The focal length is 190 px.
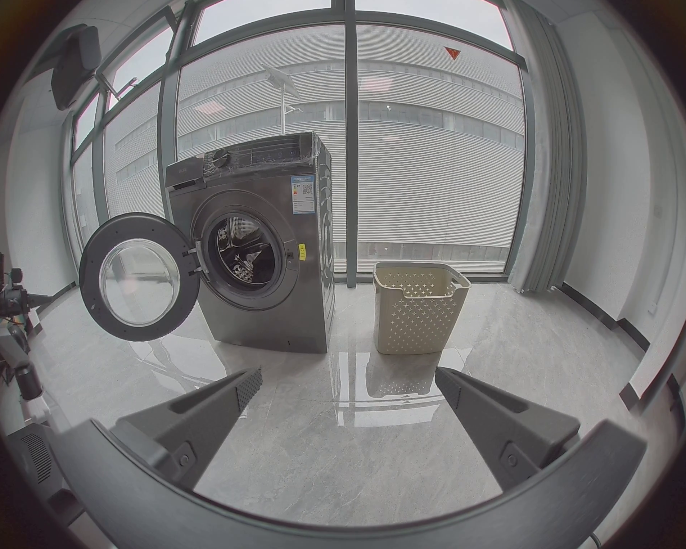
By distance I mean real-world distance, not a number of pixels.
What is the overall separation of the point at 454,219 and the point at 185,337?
1.906 m

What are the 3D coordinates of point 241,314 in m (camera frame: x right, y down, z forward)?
(-0.424, 0.165, 0.714)

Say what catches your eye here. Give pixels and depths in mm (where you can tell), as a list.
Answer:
- grey front-loading washing machine (258, 243): 652 mm
- cream laundry basket (416, 307): 654 mm
- curtain (548, 178)

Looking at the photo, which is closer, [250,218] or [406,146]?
[250,218]

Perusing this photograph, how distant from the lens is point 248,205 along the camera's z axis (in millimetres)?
529

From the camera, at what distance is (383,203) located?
1188mm

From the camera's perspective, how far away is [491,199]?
3.763ft

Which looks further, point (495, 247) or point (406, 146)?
point (495, 247)

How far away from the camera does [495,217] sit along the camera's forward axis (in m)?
1.206

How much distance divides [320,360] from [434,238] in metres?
1.138

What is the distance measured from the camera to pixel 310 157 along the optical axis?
0.454m

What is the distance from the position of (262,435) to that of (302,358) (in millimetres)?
356

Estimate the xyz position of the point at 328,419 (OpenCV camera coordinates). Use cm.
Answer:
(-5.0, 48.2, 52.3)

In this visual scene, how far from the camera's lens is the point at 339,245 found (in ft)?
4.246

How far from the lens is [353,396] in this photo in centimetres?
60.4

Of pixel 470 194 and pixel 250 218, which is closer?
pixel 250 218

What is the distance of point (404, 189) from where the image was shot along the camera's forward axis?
114.7 centimetres

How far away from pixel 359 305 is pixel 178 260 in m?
0.952
